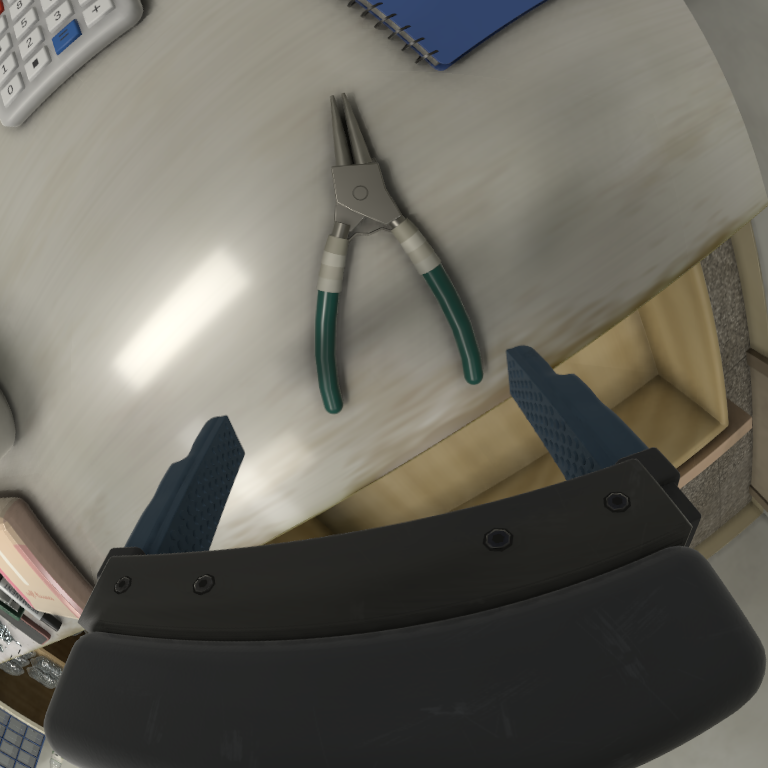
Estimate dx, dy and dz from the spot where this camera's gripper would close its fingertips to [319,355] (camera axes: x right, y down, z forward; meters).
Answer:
(-0.024, -0.021, 0.031)

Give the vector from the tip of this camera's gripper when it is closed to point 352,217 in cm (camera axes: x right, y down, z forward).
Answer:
(-0.7, -7.9, 0.9)

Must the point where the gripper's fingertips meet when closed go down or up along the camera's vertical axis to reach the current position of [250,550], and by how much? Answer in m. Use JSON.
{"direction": "down", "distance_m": 0.022}

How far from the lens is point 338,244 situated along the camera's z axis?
0.530ft

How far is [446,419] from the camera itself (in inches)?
8.40

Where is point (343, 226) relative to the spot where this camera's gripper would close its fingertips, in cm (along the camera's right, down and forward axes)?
(-1.1, -7.5, 0.7)

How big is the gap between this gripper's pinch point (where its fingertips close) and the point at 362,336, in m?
0.049

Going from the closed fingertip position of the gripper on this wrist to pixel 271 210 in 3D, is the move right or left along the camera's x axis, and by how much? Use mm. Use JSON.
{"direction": "left", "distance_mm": 44}

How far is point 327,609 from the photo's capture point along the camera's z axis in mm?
51

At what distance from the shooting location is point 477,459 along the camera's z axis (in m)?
0.430

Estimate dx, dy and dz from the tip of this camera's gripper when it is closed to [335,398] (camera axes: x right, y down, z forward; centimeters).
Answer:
(-1.7, -0.1, 4.2)

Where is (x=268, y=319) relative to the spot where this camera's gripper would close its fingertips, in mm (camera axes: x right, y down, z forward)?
(-49, -39, 32)

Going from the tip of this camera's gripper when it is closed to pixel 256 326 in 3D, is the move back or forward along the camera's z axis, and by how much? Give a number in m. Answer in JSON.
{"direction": "forward", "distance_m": 0.033}

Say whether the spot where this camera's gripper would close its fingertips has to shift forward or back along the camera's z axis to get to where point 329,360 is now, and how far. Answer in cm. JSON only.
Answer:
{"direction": "forward", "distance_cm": 3.3}

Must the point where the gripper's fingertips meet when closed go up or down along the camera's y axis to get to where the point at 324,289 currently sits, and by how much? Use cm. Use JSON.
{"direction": "up", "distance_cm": 4.9}

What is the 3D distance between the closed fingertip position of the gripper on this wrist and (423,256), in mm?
68

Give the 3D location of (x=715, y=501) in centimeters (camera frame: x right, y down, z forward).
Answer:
(162.0, 57.4, 141.6)

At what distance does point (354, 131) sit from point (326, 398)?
0.124 meters
